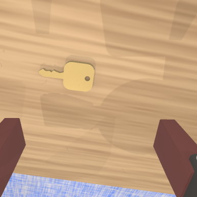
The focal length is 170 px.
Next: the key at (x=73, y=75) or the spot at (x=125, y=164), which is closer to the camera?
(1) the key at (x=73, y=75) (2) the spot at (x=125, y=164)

(1)

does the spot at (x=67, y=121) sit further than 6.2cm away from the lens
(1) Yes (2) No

(1)

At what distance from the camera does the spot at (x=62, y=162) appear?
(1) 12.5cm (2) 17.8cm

(2)

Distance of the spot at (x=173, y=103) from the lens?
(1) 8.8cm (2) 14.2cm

(2)

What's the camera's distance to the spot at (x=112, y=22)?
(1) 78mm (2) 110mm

(2)

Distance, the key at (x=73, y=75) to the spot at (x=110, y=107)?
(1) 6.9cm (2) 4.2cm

(2)

